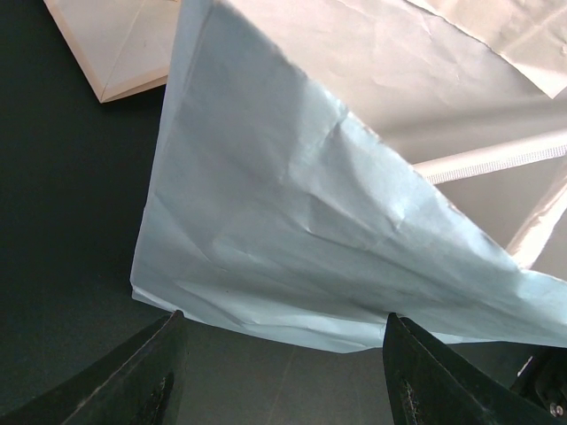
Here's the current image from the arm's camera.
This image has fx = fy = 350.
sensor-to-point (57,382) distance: 22.8cm
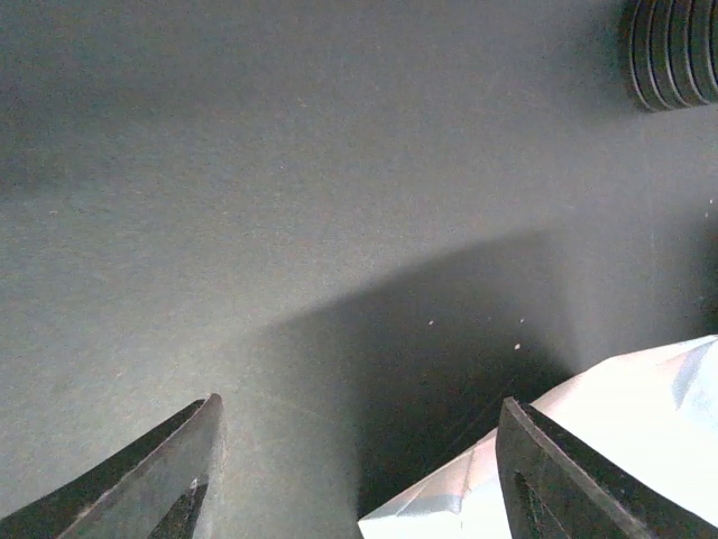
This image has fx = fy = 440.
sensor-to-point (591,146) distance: 30.1cm
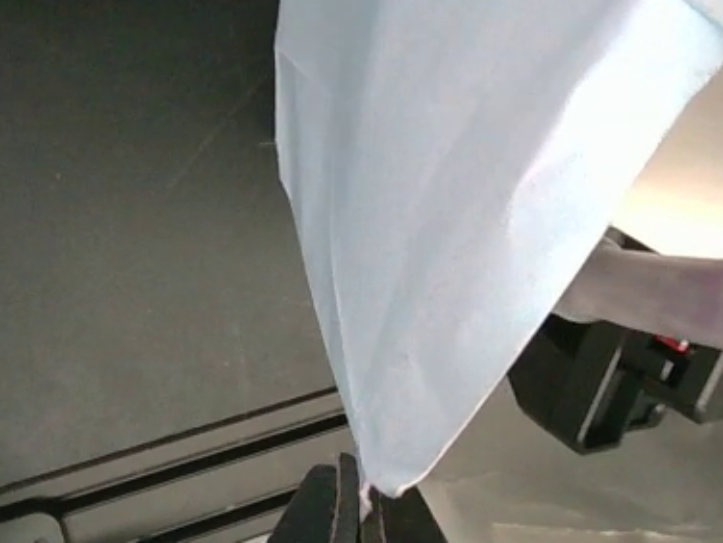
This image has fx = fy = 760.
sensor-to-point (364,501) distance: 8.3cm
